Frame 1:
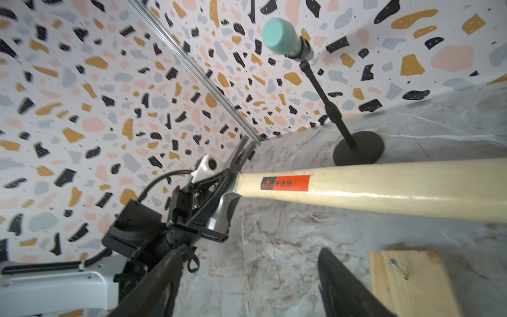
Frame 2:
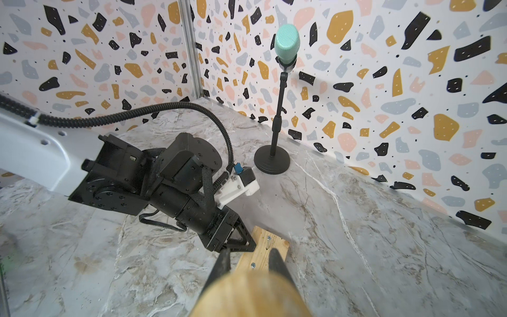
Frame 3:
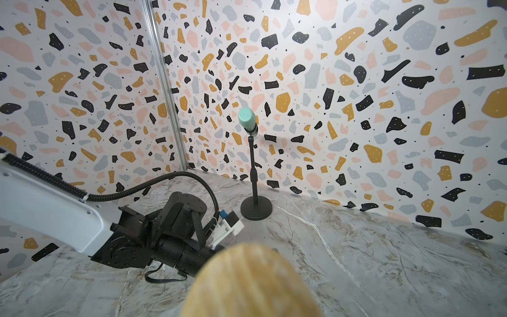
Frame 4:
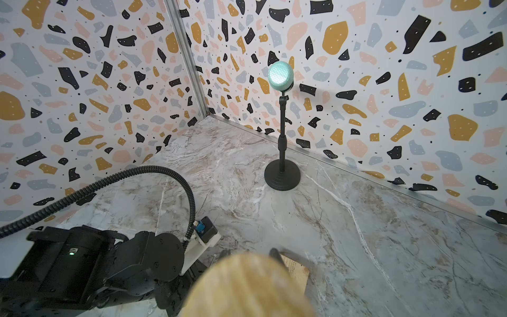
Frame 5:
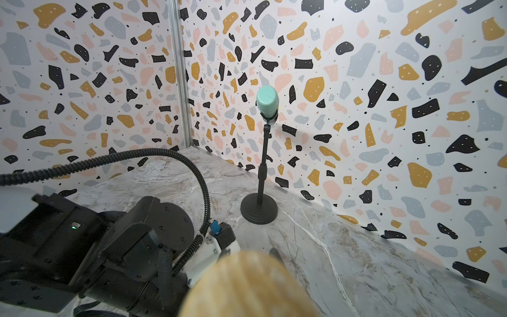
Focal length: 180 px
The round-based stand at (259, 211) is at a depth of 523 mm.
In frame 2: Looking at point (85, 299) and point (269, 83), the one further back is point (269, 83).
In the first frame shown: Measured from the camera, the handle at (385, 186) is 112 mm away.
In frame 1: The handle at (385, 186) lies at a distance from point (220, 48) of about 692 mm.
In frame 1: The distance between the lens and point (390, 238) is 296 mm.
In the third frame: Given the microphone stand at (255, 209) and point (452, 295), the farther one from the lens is the microphone stand at (255, 209).
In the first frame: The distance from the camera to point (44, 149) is 547 mm.
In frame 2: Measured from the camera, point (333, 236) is 409 mm away.
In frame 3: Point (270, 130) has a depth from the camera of 695 mm.
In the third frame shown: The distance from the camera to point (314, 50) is 533 mm.
